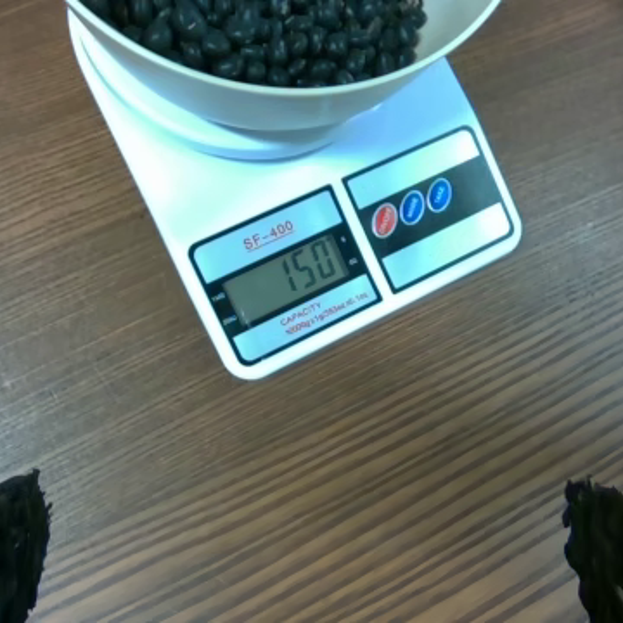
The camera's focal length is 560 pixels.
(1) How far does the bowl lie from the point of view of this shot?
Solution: 0.170 m or so.
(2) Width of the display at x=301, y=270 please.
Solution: 0.021 m, roughly.
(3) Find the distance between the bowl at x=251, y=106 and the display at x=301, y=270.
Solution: Around 0.085 m.
